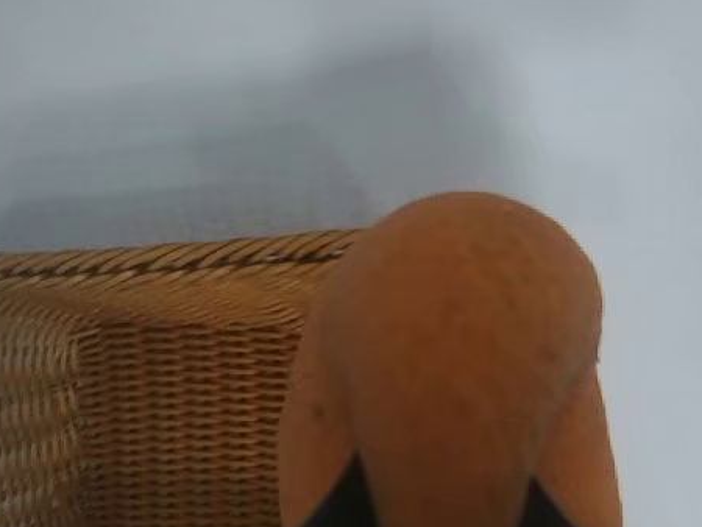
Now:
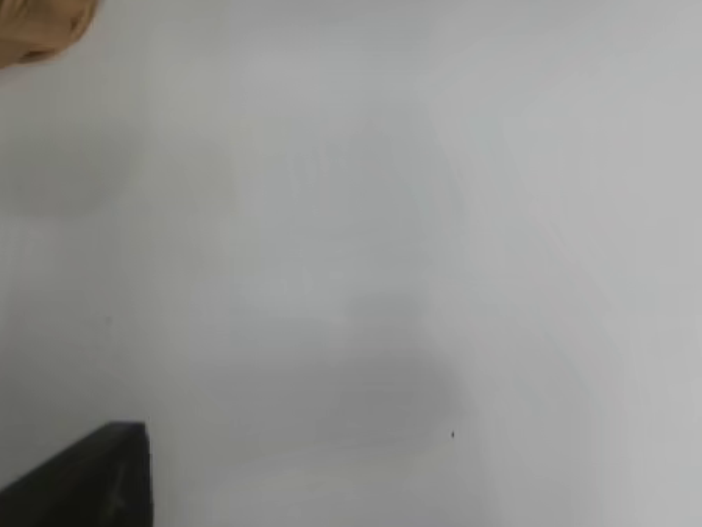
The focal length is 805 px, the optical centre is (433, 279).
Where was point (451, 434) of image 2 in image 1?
out of view
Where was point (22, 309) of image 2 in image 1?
out of view
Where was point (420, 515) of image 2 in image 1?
out of view
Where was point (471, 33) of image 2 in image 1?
out of view
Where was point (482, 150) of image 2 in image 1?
out of view
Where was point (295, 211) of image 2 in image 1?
out of view
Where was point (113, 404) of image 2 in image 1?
out of view
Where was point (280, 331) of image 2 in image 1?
out of view
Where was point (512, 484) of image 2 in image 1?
out of view
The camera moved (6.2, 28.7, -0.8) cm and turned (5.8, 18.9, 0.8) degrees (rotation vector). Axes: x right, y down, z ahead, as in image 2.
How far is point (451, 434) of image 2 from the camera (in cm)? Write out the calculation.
Same point in image 1: out of view, so can't triangulate
Depth by eye ≈ 26.9 cm
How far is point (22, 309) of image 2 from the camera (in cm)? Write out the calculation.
Same point in image 1: out of view, so can't triangulate
Depth by eye ≈ 26.9 cm
